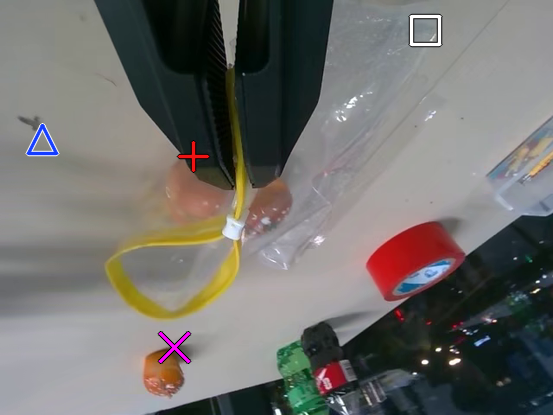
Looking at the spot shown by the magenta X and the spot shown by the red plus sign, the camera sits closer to the spot shown by the red plus sign.
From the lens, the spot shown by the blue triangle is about 14.8 centimeters away.
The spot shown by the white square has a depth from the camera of 17.9 centimeters.
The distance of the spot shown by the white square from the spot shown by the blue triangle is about 19.5 centimeters.
